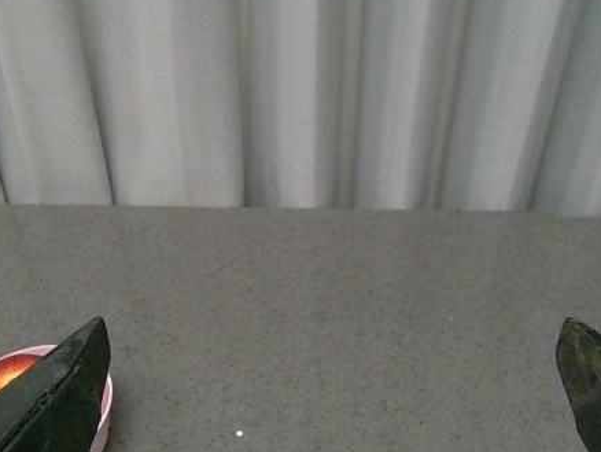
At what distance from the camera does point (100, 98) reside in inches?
25.48

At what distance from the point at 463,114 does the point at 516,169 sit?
0.328 feet

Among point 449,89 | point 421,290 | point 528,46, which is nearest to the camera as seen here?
point 421,290

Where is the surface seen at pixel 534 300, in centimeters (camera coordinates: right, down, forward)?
(23.8, 7.5, 56.8)

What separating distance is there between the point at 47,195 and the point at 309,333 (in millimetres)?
413

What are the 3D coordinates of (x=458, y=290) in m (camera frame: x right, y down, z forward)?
(0.165, 0.067, 0.579)

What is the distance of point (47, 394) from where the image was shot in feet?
0.251

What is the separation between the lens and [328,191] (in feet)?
2.400

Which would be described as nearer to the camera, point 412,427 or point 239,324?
point 412,427

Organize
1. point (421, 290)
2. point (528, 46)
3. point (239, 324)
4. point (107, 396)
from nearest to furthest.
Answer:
point (107, 396)
point (239, 324)
point (421, 290)
point (528, 46)

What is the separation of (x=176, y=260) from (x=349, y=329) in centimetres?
21.4

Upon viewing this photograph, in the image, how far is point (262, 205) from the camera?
751 mm

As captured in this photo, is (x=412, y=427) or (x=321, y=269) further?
(x=321, y=269)

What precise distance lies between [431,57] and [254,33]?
0.677 ft

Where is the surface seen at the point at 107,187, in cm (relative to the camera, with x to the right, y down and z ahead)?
(-25.3, -5.0, 70.6)

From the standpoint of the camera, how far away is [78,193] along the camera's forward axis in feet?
2.312

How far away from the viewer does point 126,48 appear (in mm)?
610

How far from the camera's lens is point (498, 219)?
2.315ft

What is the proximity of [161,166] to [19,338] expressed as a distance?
0.273 meters

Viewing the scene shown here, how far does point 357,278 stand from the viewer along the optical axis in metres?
0.593

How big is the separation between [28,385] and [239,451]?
1.196ft

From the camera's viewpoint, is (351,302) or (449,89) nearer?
(351,302)

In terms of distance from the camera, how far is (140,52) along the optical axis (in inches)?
24.01
